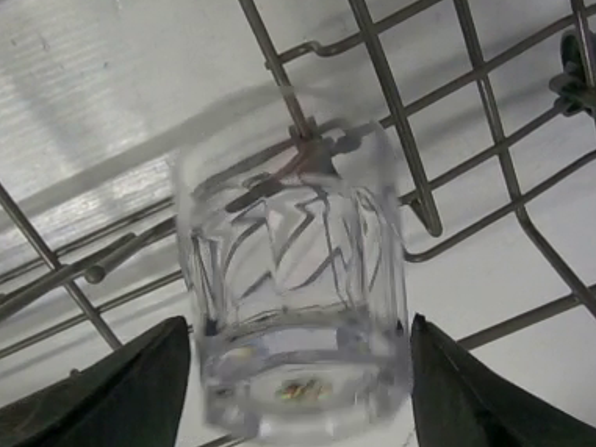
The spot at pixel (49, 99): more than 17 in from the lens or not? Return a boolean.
false
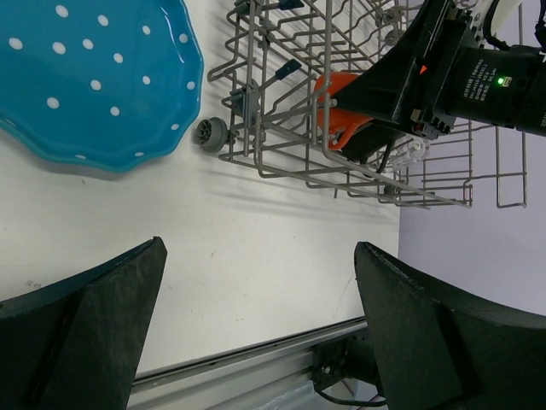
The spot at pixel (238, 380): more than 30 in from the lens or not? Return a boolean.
false
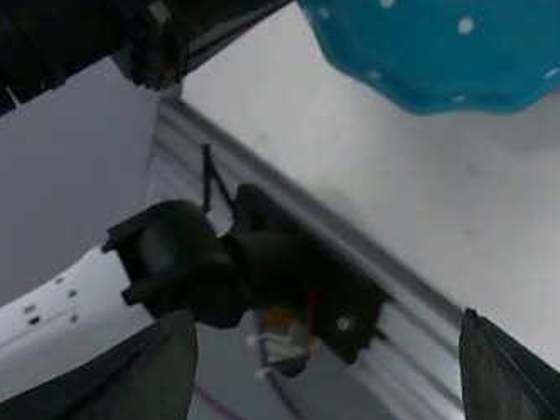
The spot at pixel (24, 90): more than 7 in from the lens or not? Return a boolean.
true
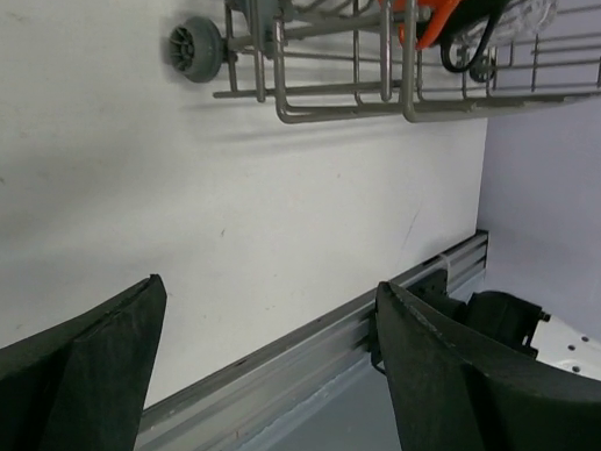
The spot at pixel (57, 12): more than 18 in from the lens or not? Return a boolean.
false
